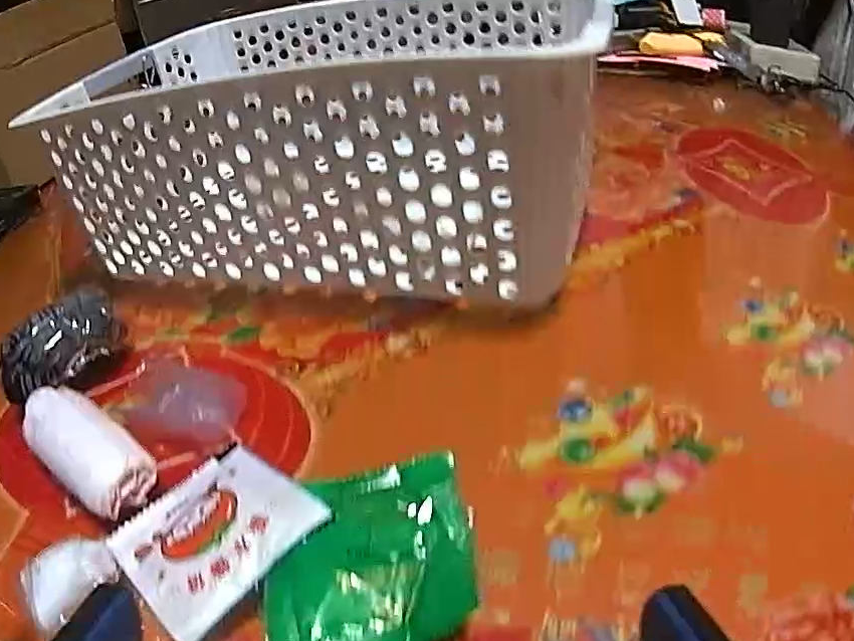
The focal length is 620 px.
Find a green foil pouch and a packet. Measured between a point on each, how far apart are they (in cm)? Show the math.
Green foil pouch: at (374, 572), depth ≈ 17.3 cm
Packet: at (218, 537), depth ≈ 19.3 cm
Offset in the image plane ≈ 5.2 cm
Depth offset = 19.3 − 17.3 = 2.0 cm
Distance = √(offset in the image plane² + depth offset²) = √(5.2² + 2.0²) = 5.6 cm
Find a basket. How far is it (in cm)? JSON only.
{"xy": [329, 165], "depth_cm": 23.0}
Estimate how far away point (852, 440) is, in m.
0.195
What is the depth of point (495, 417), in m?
0.231
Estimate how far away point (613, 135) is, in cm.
40.8
